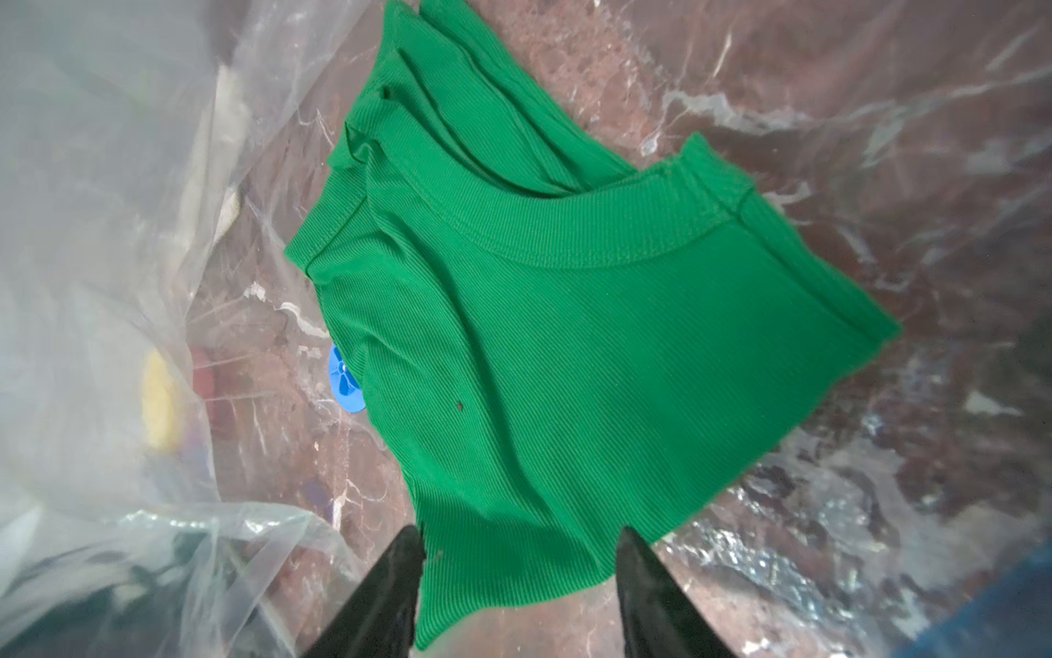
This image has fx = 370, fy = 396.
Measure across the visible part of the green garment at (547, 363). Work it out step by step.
Physical span ≈ 24.0 cm
Edges: (342, 136), (687, 518)
Apparent span = √((687 − 342)² + (518 − 136)²) = 515 px
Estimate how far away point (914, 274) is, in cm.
10.5
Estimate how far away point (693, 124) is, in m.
0.137
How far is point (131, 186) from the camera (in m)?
0.468
